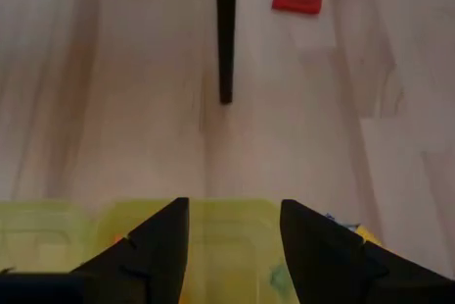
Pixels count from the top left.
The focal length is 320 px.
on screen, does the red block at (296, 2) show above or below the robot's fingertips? above
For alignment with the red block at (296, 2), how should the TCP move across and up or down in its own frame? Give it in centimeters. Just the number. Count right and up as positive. [7.8, 10.0]
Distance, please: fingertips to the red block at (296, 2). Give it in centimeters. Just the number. 29.9
